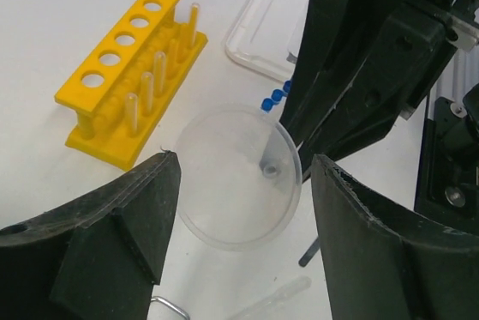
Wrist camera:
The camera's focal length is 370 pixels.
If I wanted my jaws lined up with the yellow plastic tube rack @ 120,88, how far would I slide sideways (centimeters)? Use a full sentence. The horizontal offset in the image from the tool tip to the yellow plastic tube rack @ 120,88 is 14.2 centimeters to the left.
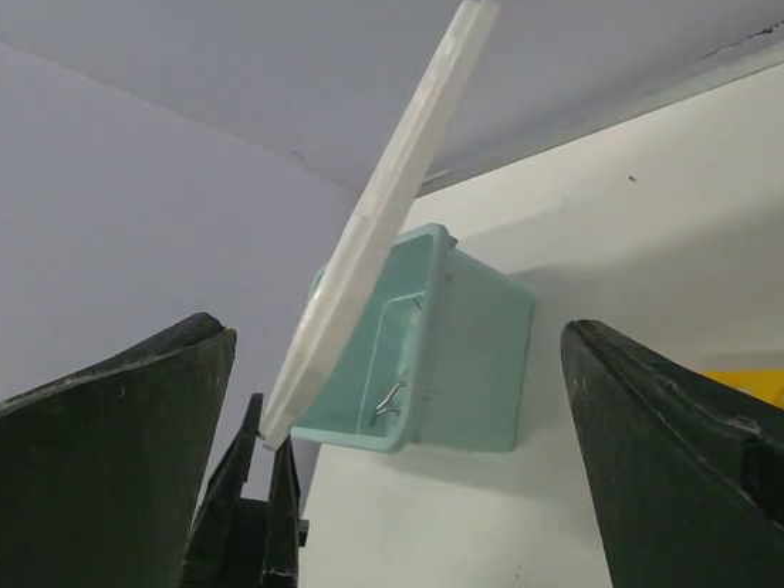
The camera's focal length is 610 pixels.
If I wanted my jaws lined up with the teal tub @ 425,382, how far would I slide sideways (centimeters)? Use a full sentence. The horizontal offset in the image from the tool tip to the teal tub @ 425,382 is 1.9 centimeters to the right.
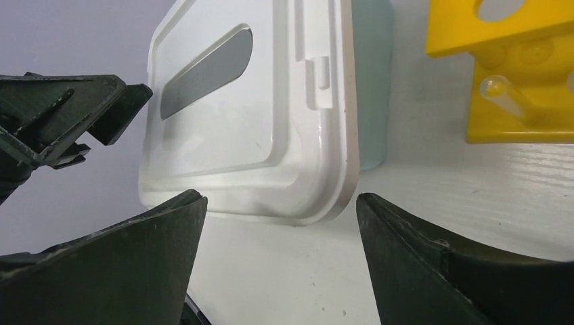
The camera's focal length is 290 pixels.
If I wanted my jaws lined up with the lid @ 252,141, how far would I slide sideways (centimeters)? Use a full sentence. The horizontal offset in the image from the tool tip to the lid @ 252,141 is 1.7 centimeters to the left.
